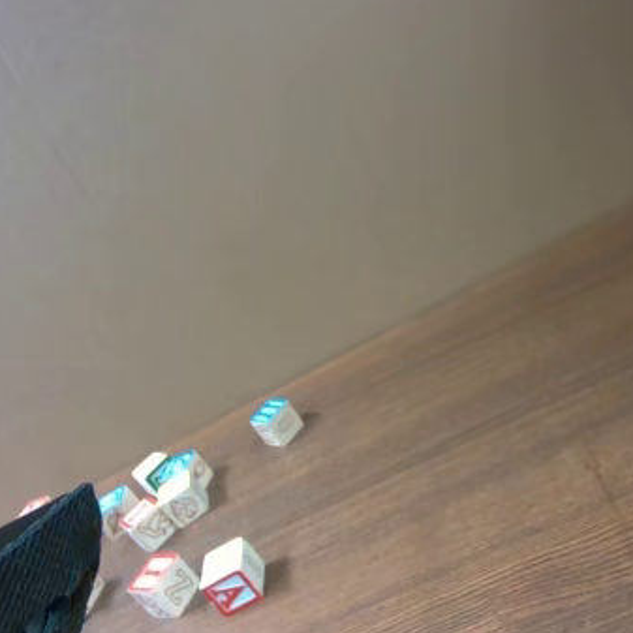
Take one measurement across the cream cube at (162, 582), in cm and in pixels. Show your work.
True size ≈ 3.9 cm
Edges: (145, 565), (184, 605)
Apparent size = √((184 - 145)² + (605 - 565)²) = 56 px
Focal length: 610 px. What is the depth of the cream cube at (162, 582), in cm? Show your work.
Distance from the camera = focal length · true size / apparent size = 610 · 3.9 / 56 = 42.5 cm
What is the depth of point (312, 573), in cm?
38.2
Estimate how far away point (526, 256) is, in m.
0.62
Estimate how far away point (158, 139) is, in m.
0.55
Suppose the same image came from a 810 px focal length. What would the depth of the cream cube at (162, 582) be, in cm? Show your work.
Distance from the camera = focal length · true size / apparent size = 810 · 3.9 / 56 = 56.4 cm
